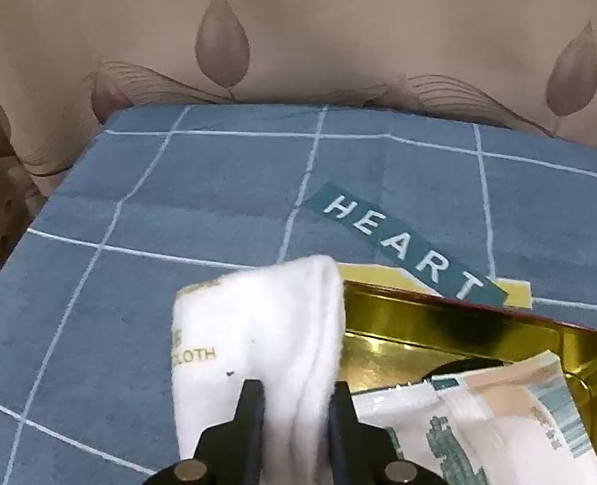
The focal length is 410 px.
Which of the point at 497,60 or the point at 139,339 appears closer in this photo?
the point at 139,339

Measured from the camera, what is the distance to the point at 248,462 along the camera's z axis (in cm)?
7.8

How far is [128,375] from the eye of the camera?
0.648ft

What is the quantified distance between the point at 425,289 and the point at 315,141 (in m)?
0.143

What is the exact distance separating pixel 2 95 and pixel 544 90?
476 millimetres

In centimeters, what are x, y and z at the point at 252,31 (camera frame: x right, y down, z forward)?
(-3.5, -16.3, 28.3)

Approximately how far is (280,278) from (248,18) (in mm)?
233

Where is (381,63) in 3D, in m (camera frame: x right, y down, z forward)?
(0.063, -0.137, 0.286)

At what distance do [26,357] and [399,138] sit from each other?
29.7 cm

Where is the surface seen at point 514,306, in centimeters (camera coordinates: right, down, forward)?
(12.0, 3.3, 20.2)

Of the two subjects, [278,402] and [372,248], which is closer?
[278,402]

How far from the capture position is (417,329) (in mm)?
179

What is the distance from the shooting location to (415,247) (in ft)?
0.764

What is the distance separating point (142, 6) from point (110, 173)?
142 millimetres

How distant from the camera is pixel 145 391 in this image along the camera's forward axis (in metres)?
0.192

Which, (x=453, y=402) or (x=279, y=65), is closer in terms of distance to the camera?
(x=453, y=402)

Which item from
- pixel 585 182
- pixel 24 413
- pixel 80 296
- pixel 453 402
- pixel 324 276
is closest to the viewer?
pixel 453 402

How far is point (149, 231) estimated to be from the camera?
259 millimetres

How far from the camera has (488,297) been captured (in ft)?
0.682

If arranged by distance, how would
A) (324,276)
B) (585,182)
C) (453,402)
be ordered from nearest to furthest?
(453,402) → (324,276) → (585,182)

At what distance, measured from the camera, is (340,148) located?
0.959 feet

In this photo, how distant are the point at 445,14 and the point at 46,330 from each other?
0.338 metres

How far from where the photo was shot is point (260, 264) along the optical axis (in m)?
0.237
